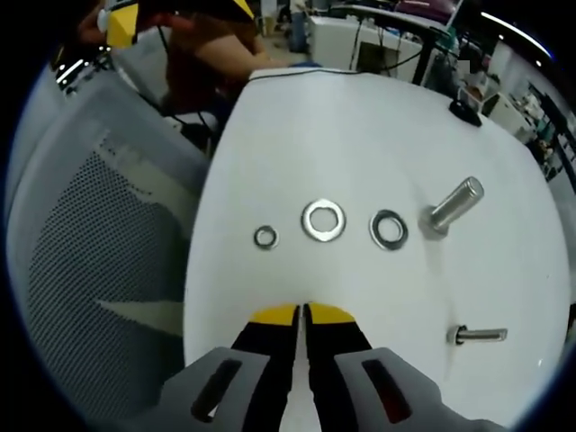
Question: Distance, the spot at (338, 247) to the large bolt at (452, 206)?
Answer: About 0.097 m, straight-line.

Question: Check whether the camera can see a small washer. Answer yes or no.
Answer: Yes

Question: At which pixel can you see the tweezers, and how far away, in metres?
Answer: I don't see the tweezers anywhere in the frame.

